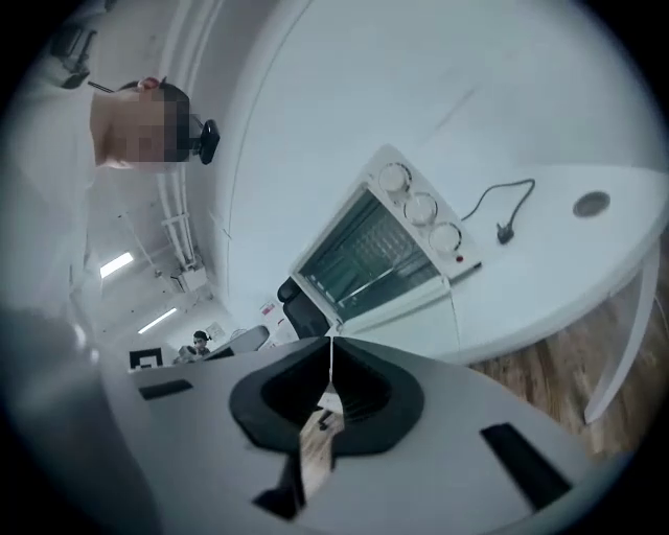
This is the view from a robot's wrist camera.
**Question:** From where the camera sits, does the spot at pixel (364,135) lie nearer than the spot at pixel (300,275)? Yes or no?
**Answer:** no

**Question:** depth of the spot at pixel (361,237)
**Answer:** 575 millimetres.

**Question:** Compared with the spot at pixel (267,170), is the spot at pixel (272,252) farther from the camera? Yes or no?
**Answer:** yes

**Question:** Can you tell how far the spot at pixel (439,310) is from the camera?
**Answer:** Close to 241 millimetres.

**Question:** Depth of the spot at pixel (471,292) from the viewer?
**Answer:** Close to 204 millimetres.

